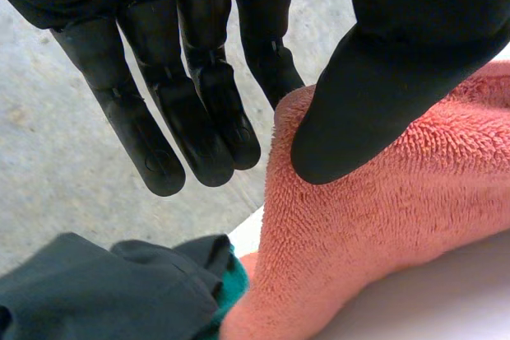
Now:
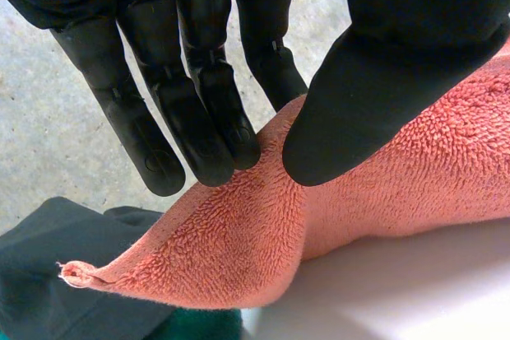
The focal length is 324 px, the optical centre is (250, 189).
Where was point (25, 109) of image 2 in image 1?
[42, 140]
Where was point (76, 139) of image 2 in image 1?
[89, 169]
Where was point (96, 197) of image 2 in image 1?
[105, 226]
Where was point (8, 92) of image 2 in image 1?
[28, 124]
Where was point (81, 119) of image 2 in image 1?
[95, 150]
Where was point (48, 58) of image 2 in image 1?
[68, 93]
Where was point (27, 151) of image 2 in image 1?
[42, 179]
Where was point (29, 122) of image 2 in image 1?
[45, 152]
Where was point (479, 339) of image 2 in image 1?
out of view
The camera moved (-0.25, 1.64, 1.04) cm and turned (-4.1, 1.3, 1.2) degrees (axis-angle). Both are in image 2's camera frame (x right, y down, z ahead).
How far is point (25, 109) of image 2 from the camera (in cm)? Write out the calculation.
Same point in image 1: (42, 140)
Lens distortion: small
With the camera's turn undone = (42, 140) rotated by (4.1, -1.3, -1.2) degrees = (27, 120)
Shift in y = 120 - 109 = 11 px
Pixels from centre = 120 - 189 = -69 px
Depth = (focal length × move down - pixels from centre × move ahead) / shift = (324 × 1.64 - (-69) × 1.04) / 11 = (531.36 - (-71.76)) / 11 = 603.12 / 11 = 54.8 cm
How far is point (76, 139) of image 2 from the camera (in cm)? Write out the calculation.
Same point in image 1: (89, 169)
Lens distortion: small
With the camera's turn undone = (89, 169) rotated by (4.1, -1.3, -1.2) degrees = (78, 149)
Shift in y = 149 - 139 = 10 px
Pixels from centre = 149 - 189 = -40 px
Depth = (focal length × move down - pixels from centre × move ahead) / shift = (324 × 1.64 - (-40) × 1.04) / 10 = (531.36 - (-41.6)) / 10 = 572.96 / 10 = 57.3 cm
